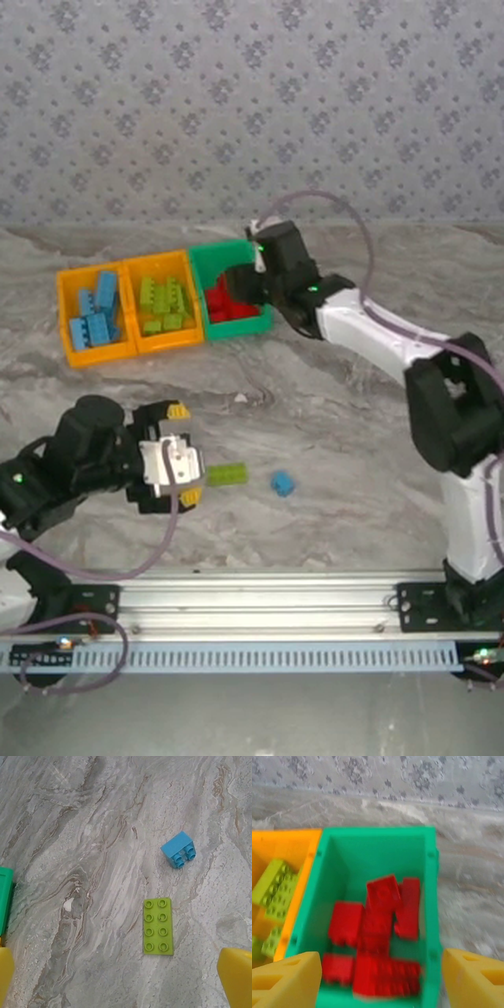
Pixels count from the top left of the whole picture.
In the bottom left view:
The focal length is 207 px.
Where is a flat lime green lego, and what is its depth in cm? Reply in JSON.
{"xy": [158, 926], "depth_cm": 23.1}
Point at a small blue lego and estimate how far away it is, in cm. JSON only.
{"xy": [178, 849], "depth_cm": 23.0}
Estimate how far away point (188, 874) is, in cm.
24.7
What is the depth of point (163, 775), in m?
0.321
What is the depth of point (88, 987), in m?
0.255
